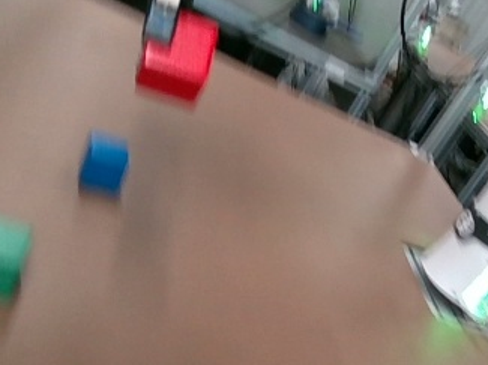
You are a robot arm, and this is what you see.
Query: Ranked by vertical place in the image, with rank 1 nearest the top edge, which of the red block at (180, 57) or the blue cube at (107, 152) has the lower-numbered rank?
Result: The red block.
Query: After a vertical flip (top swapped with bottom), which half of the image would the blue cube at (107, 152) be in, left or right?
Result: Left.
Query: In a top-to-bottom list of what's in the photo, would the red block at (180, 57) be placed after the blue cube at (107, 152)?
Result: No.
